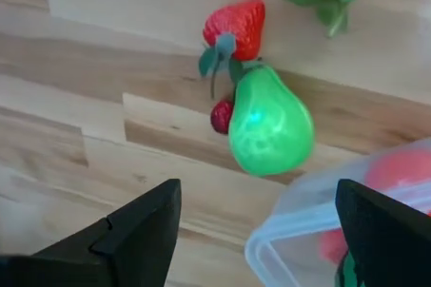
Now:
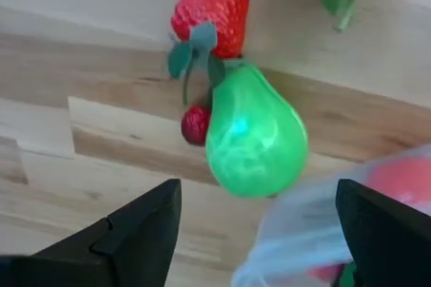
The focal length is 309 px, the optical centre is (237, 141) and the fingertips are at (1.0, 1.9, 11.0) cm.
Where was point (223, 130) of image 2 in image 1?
[240, 119]
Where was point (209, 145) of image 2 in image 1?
[231, 132]
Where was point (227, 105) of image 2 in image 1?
[245, 99]
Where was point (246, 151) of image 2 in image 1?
[258, 135]
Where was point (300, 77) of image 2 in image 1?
[312, 78]
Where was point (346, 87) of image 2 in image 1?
[351, 86]
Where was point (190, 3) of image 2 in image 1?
[217, 18]
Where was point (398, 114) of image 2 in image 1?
[398, 110]
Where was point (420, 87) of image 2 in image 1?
[416, 86]
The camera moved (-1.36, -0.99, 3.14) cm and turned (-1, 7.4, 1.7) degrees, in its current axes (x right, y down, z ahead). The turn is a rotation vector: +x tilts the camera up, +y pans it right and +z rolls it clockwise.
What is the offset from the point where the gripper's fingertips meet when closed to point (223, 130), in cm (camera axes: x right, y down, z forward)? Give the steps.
Match in image 1: (240, 119)
Lens distortion: small
Without the rotation = (240, 119) rotated by (1, -7.4, -1.7) degrees = (199, 114)
Disparity in x = 199 - 223 = -24 px
Pixels from centre = 199 - 237 = -38 px
Depth = (focal length * move right - pixels from centre * move ahead) / disparity = (309 * (-1.36) - (-38) * 3.14) / (-24) = (-420.24 - (-119.32)) / (-24) = -300.92 / (-24) = 12.5 cm
Right of the camera = (x - centre x) * depth / focal length = (223 - 237) * 12.5 / 309 = -0.6 cm
Down from the camera = (y - centre y) * depth / focal length = (130 - 141) * 12.5 / 309 = -0.4 cm
From the fingertips = (right, down, depth) - fingertips = (-0.6, -0.4, 12.5) - (1.0, 1.9, 11.0) = (-1.6, -2.3, 1.5) cm
Is that point where the fingertips would close? no
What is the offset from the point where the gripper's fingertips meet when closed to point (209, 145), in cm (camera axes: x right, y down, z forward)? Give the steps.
Match in image 1: (231, 132)
Lens distortion: small
Without the rotation = (231, 132) rotated by (1, -7.4, -1.7) degrees = (190, 127)
Disparity in x = 190 - 209 = -19 px
Pixels from centre = 190 - 237 = -47 px
Depth = (focal length * move right - pixels from centre * move ahead) / disparity = (309 * (-1.36) - (-47) * 3.14) / (-19) = (-420.24 - (-147.58)) / (-19) = -272.66 / (-19) = 14.4 cm
Right of the camera = (x - centre x) * depth / focal length = (209 - 237) * 14.4 / 309 = -1.3 cm
Down from the camera = (y - centre y) * depth / focal length = (145 - 141) * 14.4 / 309 = 0.2 cm
From the fingertips = (right, down, depth) - fingertips = (-1.3, 0.2, 14.4) - (1.0, 1.9, 11.0) = (-2.3, -1.7, 3.4) cm
Is that point where the fingertips would close? no
